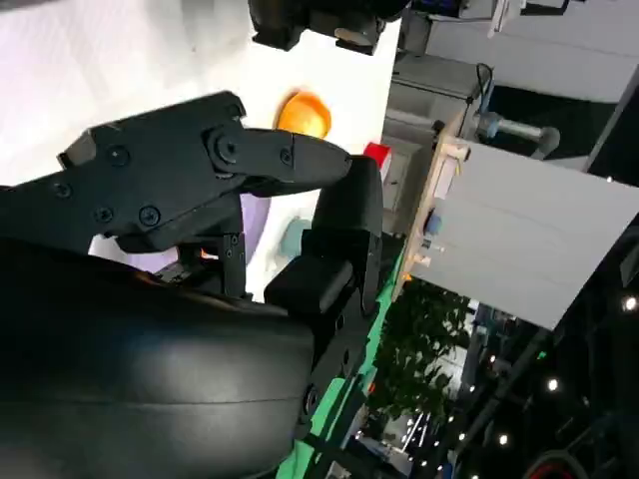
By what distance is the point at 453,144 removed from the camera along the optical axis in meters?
1.998

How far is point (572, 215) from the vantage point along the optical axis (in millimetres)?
2028

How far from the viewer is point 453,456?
496.4 centimetres

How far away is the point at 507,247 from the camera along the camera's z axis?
2278 millimetres

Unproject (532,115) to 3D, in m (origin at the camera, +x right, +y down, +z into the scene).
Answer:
(1.536, -0.925, 2.801)

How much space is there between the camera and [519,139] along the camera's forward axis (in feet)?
8.621

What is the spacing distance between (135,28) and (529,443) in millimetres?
5837

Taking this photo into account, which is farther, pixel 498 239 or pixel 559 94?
pixel 559 94

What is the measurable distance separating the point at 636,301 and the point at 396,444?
2.813 metres

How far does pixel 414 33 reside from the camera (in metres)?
2.556

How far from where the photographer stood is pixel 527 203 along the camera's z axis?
206.6cm

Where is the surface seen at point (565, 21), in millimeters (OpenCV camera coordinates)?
(1578, -1428, 2487)

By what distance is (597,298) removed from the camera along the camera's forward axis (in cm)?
397.4

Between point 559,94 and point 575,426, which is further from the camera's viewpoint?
point 575,426

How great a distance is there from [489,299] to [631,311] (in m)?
1.760

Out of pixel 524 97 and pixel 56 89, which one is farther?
pixel 524 97

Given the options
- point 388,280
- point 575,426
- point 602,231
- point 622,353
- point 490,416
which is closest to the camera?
point 388,280

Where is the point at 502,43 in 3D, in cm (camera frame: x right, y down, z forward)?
(125.5, -137.5, 266.0)

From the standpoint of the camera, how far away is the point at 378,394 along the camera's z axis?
3952 millimetres

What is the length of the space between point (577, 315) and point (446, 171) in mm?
3402

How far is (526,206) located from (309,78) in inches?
76.59

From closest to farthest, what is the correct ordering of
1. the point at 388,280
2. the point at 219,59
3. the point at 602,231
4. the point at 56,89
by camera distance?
the point at 56,89 < the point at 219,59 < the point at 388,280 < the point at 602,231

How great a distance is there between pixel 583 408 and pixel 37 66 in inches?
209.69
